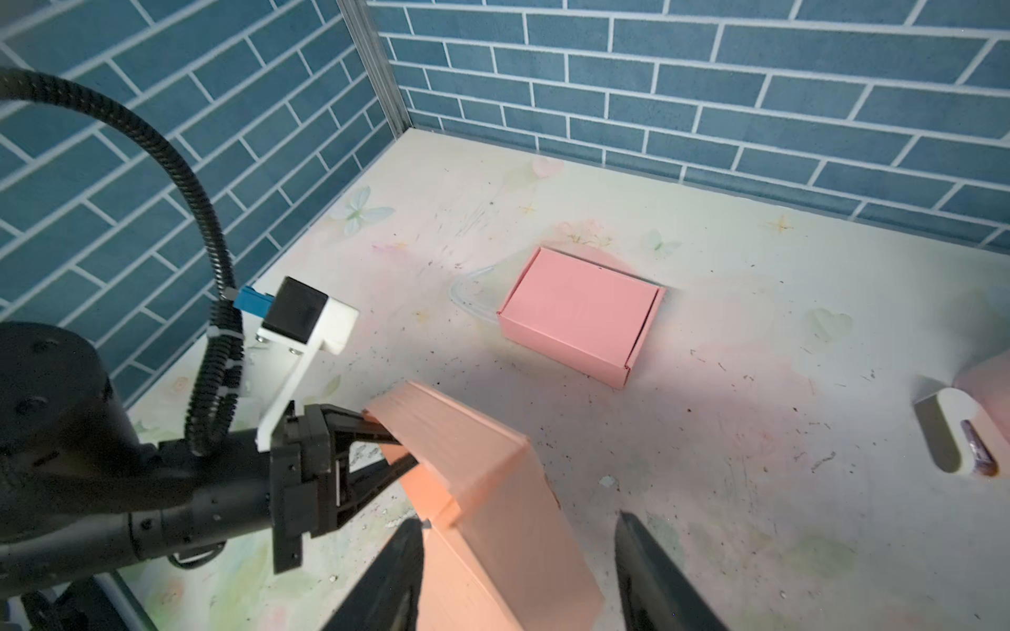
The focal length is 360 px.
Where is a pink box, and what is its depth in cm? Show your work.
Location: (576, 312)
Endpoints: (516, 283), (644, 339)
Span in the image = √((644 − 516)² + (339 − 283)²) = 140 px
Physical span ≈ 15.1 cm
Depth = focal length × physical span ÷ span in the image = 360 × 15.1 ÷ 140 = 38.8 cm
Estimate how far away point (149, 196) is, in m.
0.464
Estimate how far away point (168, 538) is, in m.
0.180
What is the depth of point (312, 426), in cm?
21.2
